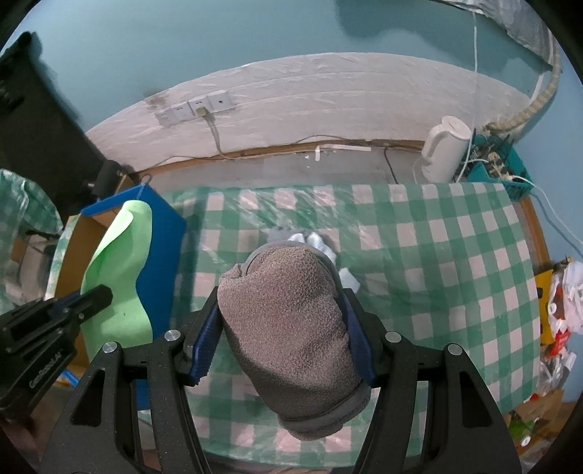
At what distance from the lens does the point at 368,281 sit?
0.934 ft

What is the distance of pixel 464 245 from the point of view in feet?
0.883

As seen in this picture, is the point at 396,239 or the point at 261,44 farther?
the point at 261,44

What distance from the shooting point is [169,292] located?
0.990 feet

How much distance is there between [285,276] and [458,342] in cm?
30.1

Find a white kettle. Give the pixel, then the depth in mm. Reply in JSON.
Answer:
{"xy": [445, 150], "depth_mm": 572}

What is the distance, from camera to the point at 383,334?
0.252ft

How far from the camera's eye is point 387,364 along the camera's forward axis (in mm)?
63

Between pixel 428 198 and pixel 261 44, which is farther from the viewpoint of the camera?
pixel 261 44

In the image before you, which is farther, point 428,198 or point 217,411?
point 428,198

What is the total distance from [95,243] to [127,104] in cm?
69.0

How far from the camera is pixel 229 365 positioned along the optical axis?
25.3 cm

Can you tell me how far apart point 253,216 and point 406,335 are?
280 millimetres

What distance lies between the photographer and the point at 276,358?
0.088m

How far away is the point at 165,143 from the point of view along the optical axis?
0.879 metres

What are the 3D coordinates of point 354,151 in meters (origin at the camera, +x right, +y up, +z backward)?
(0.300, 0.349, -0.848)

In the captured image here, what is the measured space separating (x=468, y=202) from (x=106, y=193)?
4.349 ft

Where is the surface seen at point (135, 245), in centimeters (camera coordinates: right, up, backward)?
(-12.9, -0.8, -17.0)

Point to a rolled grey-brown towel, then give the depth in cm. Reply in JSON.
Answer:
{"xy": [288, 328], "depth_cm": 9.2}
